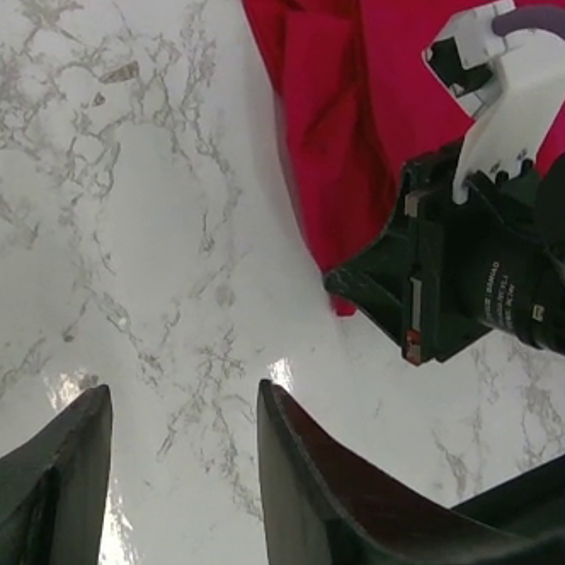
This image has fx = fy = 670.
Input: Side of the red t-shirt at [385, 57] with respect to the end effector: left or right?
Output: right
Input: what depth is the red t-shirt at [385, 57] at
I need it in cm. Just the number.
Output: 44
